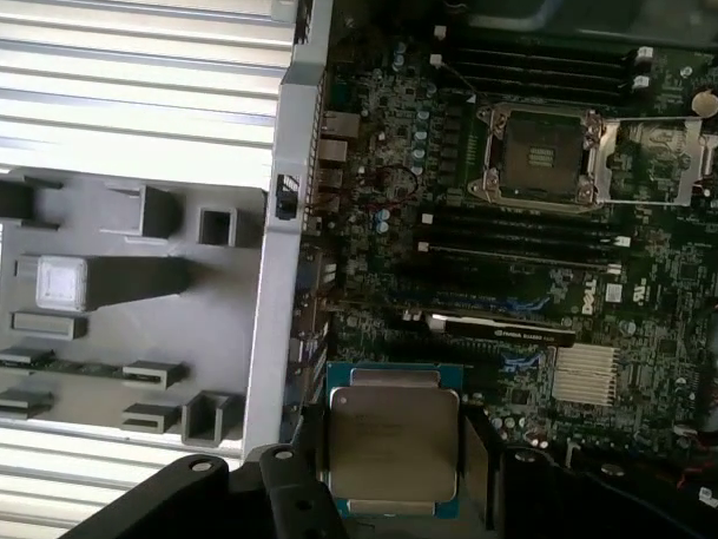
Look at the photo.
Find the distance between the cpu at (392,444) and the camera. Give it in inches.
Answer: It's about 6.1 inches away.
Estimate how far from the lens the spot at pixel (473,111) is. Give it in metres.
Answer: 0.351 metres from the camera.
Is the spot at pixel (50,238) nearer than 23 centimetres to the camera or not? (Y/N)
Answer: N
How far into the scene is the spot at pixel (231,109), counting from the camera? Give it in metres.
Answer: 0.379 metres or so.
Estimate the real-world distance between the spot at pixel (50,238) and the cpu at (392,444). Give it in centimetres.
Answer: It comes to 35.9 centimetres.
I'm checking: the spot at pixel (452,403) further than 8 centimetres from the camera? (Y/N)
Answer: Y
